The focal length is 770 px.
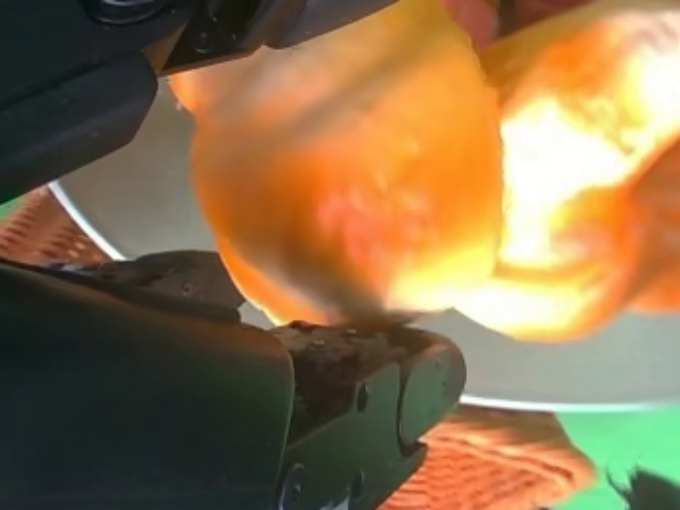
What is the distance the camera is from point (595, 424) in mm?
495

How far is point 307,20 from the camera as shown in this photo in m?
0.094

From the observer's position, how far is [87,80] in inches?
2.98

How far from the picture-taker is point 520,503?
0.379 m

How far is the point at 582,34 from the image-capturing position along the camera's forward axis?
0.523 ft

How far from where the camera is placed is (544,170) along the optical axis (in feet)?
0.540

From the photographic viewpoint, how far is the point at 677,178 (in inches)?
7.30

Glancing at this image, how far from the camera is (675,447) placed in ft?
1.638

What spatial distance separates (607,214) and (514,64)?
0.040 meters

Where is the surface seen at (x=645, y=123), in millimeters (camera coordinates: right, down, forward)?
(63, -27, 160)

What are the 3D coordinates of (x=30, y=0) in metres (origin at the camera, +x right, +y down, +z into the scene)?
(-0.030, -0.025, 0.072)

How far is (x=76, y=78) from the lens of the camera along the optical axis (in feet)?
0.245

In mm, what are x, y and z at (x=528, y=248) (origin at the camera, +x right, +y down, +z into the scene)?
(42, -2, 176)
